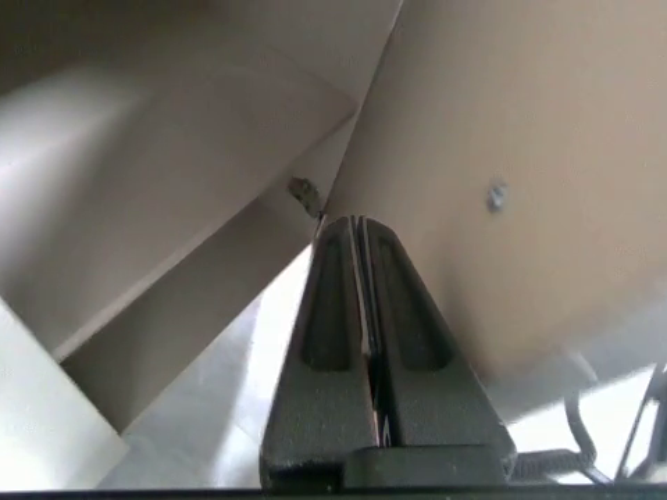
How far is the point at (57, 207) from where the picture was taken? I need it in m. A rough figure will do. around 0.35 m
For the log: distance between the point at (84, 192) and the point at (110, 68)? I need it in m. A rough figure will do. around 0.15 m
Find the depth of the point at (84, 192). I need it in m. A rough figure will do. around 0.36 m
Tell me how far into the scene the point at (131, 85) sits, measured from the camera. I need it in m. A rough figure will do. around 0.43 m
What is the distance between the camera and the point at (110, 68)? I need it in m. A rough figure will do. around 0.43 m
